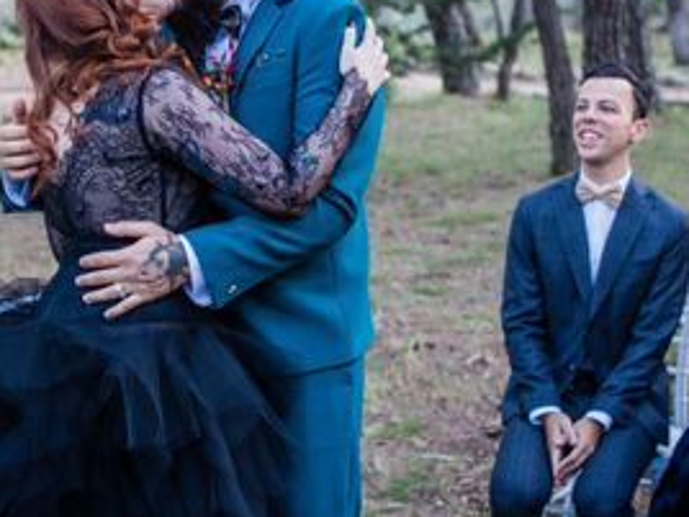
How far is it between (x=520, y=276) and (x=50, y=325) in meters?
1.82

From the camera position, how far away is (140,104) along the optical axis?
2446 millimetres

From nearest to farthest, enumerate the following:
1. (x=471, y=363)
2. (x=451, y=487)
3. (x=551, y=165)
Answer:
(x=451, y=487), (x=471, y=363), (x=551, y=165)

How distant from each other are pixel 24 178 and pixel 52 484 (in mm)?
655

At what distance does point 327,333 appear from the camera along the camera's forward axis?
8.87ft

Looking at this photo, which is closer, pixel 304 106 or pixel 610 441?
pixel 304 106

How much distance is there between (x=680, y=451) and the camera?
3.67 metres

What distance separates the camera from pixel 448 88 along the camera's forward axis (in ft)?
62.4

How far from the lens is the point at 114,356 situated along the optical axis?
2380mm

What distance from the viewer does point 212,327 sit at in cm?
255

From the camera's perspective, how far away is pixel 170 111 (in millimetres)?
2432

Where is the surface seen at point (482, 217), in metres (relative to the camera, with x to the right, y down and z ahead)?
(1.09, -0.33, 10.22)

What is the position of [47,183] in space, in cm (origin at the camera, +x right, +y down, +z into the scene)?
(-61, -15, 258)

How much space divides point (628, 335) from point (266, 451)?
1.65 metres

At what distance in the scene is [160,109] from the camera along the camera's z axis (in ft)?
7.99

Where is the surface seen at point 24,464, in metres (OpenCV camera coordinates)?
(-0.59, 0.37, 2.33)

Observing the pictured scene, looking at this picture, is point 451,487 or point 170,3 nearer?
point 170,3

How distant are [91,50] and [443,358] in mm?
4419

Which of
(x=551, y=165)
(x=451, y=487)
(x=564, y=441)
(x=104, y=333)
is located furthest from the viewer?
(x=551, y=165)

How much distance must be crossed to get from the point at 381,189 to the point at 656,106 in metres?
5.17

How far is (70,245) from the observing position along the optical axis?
8.55ft

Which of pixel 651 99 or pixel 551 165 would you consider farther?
pixel 651 99

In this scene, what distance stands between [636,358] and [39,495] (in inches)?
79.4
